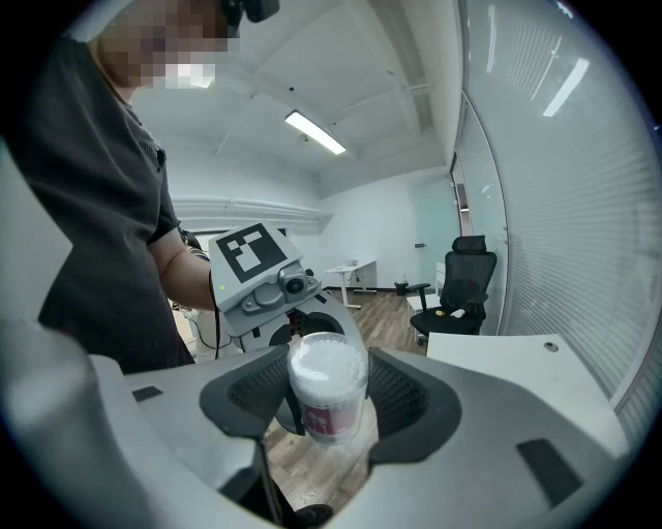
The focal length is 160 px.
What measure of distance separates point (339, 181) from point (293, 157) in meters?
1.201

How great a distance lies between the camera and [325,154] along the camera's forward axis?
299.4 centimetres

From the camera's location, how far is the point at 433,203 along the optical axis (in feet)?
8.120

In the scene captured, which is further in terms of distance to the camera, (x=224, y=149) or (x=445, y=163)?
(x=445, y=163)

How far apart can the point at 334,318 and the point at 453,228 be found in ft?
10.576

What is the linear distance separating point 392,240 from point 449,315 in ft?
7.072

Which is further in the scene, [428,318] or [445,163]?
[445,163]

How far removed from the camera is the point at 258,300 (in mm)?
131

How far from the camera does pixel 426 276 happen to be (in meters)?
2.811

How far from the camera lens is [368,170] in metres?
3.036

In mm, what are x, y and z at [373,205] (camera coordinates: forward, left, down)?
(3134, -901, -1399)

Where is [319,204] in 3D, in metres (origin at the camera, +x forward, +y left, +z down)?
(3.895, 0.326, -1.741)

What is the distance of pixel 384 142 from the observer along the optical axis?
2701 millimetres

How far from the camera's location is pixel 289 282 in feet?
0.453

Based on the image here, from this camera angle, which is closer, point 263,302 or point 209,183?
point 263,302

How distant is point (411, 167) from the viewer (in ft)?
8.381

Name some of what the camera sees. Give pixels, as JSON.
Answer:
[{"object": "red label", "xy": [323, 422]}]

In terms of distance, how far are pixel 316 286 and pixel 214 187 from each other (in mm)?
2809
